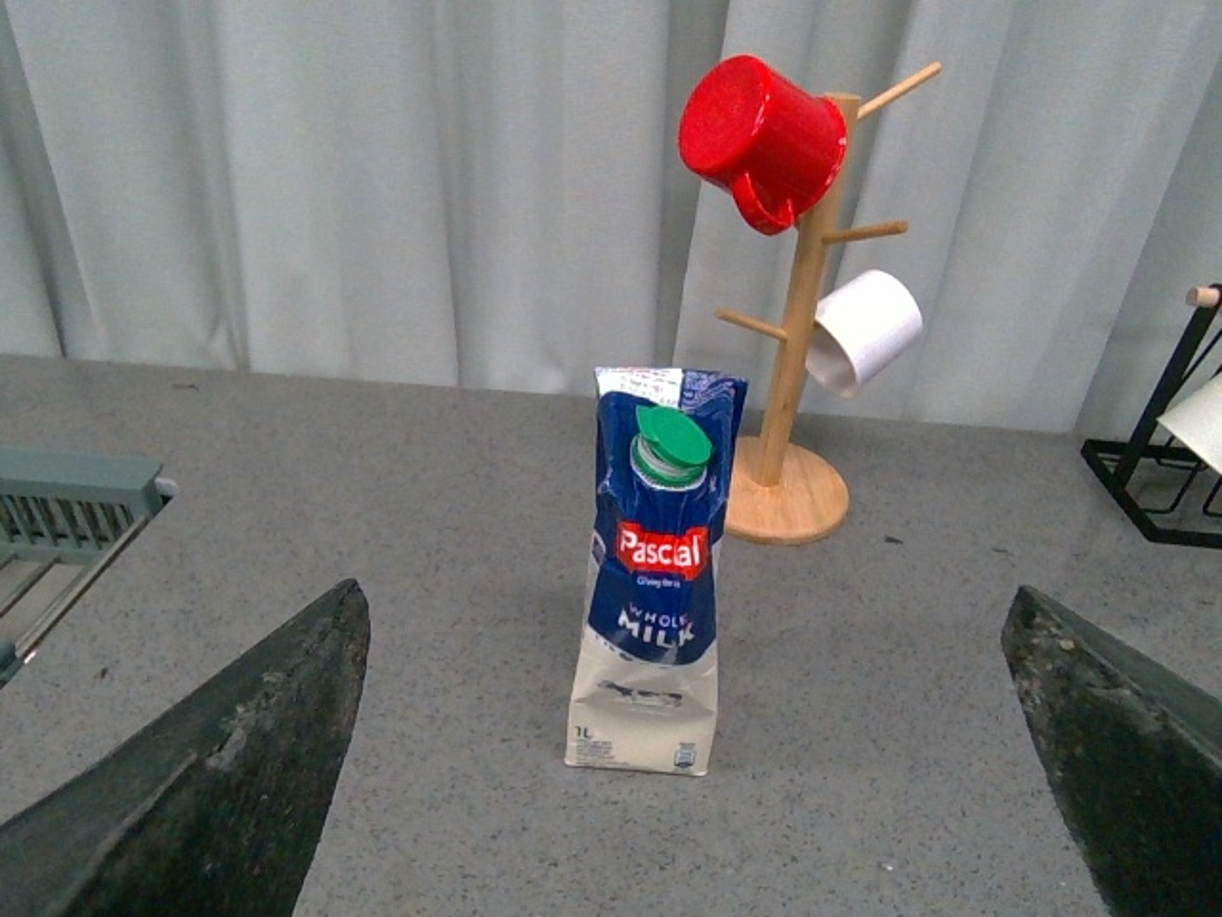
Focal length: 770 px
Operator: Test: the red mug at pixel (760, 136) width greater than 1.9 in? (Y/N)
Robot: Y
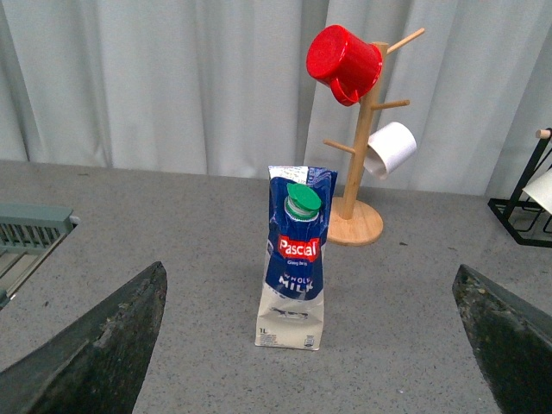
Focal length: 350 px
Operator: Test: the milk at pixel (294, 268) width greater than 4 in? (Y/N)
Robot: N
